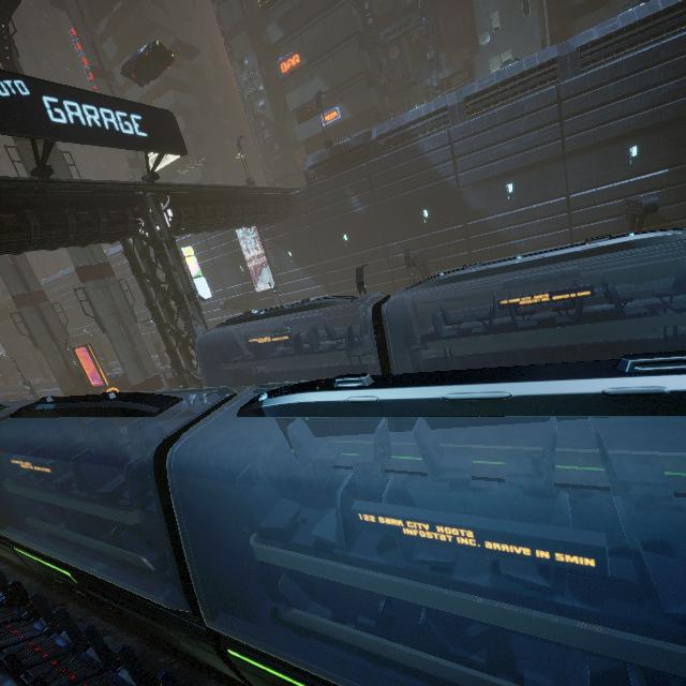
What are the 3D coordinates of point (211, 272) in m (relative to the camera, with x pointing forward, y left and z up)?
(35.59, 13.63, 7.29)

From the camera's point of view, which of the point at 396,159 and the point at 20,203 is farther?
the point at 396,159

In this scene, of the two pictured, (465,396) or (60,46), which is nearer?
(465,396)

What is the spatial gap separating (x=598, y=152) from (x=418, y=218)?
35.1 feet

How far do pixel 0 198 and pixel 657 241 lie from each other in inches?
788

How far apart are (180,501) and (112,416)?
9.01 ft

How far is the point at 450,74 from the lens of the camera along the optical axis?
3116 cm

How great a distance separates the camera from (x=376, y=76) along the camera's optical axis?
33.3 metres

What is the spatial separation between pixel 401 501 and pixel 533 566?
1279 mm

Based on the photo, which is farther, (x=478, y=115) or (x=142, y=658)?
(x=478, y=115)

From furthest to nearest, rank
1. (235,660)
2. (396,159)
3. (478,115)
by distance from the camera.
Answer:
1. (396,159)
2. (478,115)
3. (235,660)

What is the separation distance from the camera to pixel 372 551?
4.08 metres

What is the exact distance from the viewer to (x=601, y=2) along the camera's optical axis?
27.0 m

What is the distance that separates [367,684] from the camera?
3.81 meters

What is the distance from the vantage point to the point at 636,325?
7297 mm

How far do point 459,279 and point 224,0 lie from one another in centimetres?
4585

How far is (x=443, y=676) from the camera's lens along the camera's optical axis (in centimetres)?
350

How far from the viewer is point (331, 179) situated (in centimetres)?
2648

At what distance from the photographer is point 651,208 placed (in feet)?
54.4

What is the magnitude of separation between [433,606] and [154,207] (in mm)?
20973

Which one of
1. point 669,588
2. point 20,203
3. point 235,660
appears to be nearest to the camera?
point 669,588

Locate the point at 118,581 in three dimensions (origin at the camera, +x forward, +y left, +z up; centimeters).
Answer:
(626, 410, -435)

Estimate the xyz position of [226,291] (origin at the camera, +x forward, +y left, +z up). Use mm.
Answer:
(35312, 11973, 5352)
